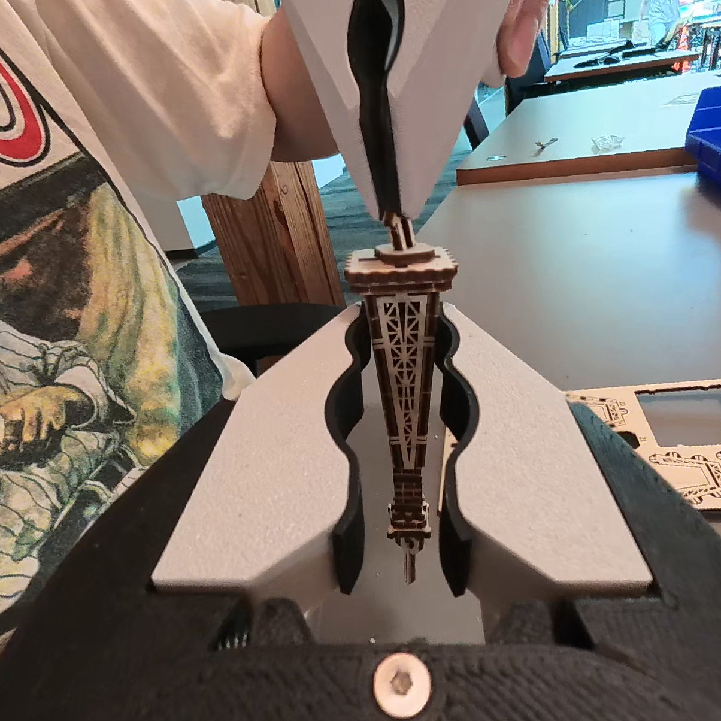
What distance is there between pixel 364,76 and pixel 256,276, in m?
Around 0.943 m.

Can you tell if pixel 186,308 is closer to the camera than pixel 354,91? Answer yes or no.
No.

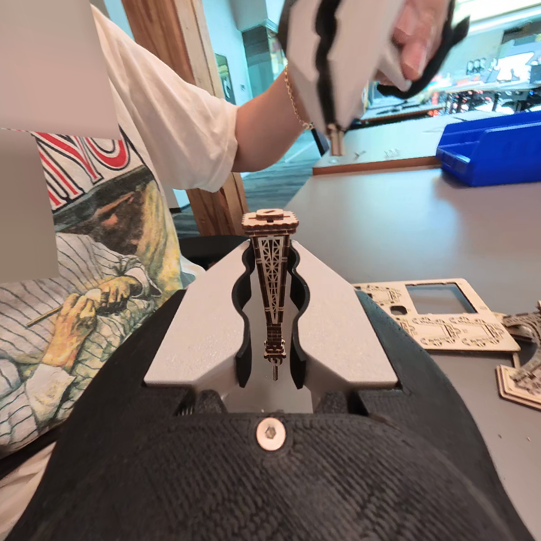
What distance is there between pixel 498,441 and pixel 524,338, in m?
Around 0.093 m.

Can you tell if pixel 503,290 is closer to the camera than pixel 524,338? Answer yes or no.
No.

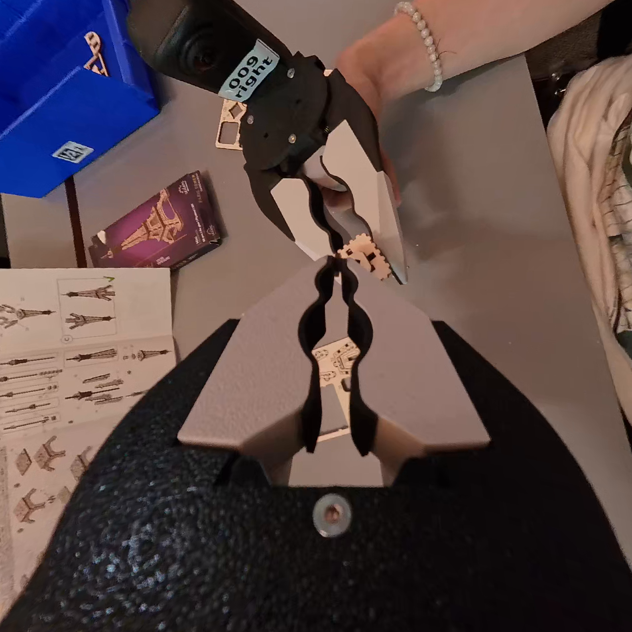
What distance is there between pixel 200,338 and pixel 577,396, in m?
Around 0.392 m.

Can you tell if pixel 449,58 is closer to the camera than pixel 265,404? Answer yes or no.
No.

